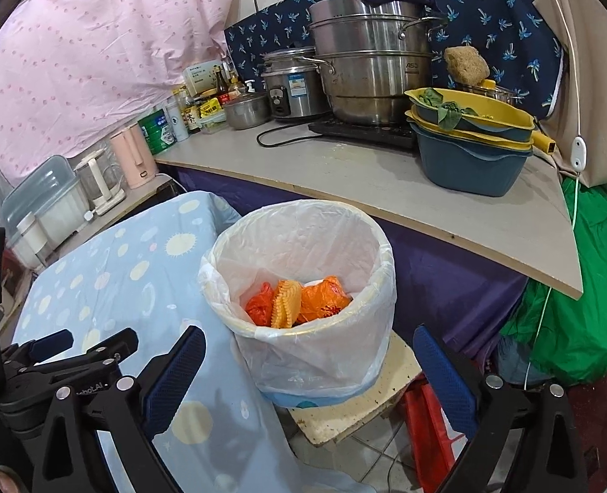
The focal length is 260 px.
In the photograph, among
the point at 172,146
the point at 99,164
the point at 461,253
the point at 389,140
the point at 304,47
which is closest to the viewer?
the point at 461,253

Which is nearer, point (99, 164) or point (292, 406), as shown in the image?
point (292, 406)

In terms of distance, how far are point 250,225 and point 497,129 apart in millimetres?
402

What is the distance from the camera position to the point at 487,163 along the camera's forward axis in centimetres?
28.9

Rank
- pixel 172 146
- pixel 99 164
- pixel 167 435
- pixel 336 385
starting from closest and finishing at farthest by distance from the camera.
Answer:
pixel 167 435
pixel 336 385
pixel 99 164
pixel 172 146

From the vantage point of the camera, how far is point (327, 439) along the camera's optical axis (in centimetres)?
35.2

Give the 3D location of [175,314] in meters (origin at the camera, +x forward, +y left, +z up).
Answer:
(0.322, 0.180, -0.094)

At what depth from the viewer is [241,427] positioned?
0.205 metres

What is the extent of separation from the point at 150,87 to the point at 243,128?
584mm

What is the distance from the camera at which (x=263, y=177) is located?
503 mm

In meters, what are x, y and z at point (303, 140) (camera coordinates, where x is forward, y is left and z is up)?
(0.634, 0.001, 0.275)

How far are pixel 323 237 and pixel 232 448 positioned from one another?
1.160 feet

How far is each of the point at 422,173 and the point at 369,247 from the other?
0.621 feet

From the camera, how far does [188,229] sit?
1.553 ft

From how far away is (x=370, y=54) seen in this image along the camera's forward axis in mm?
399

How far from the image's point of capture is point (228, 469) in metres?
0.169

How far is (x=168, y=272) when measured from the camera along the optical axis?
0.388m

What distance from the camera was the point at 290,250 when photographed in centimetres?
47.7

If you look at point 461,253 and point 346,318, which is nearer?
point 346,318

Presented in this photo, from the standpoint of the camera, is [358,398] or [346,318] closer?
[346,318]

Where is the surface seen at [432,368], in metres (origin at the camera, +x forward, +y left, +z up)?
(0.083, -0.050, -0.047)

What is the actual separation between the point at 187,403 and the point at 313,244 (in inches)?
13.17

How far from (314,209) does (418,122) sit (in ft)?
0.729
